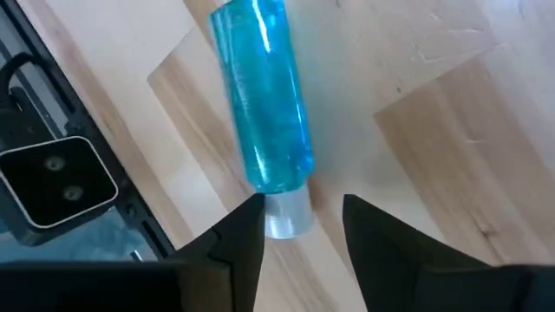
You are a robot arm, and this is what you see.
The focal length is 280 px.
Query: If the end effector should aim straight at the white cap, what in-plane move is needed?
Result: Left 0.2 inches; down 0.2 inches
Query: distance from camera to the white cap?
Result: About 4.4 inches
